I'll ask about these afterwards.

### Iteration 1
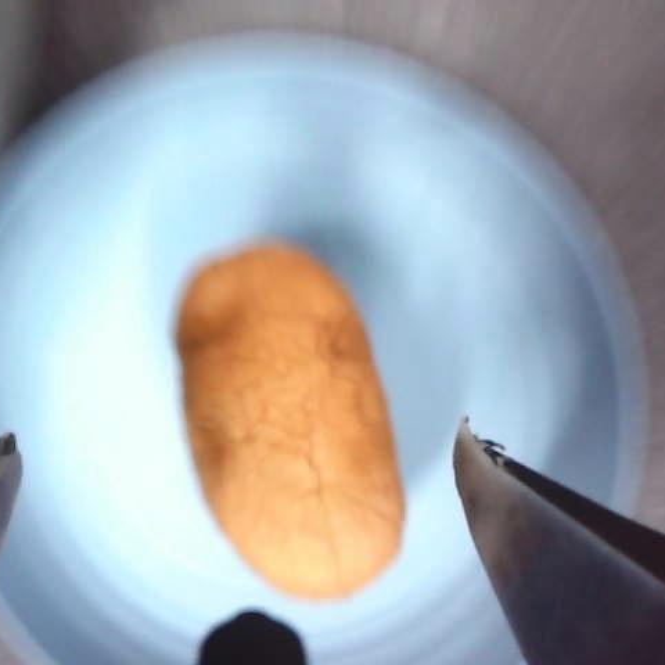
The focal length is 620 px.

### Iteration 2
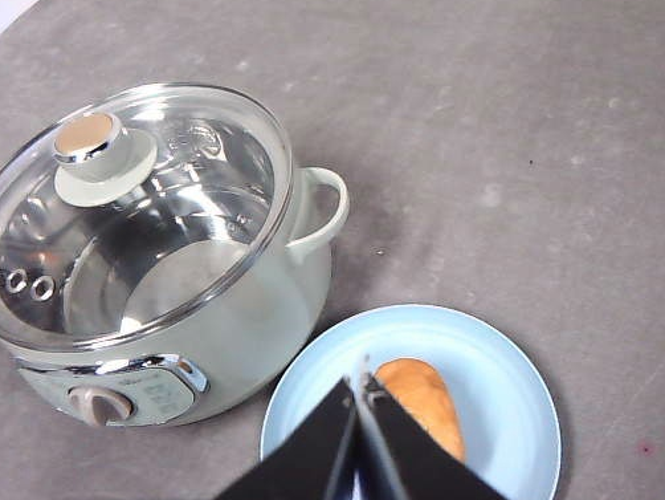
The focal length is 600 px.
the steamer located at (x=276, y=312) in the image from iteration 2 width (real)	0.235 m
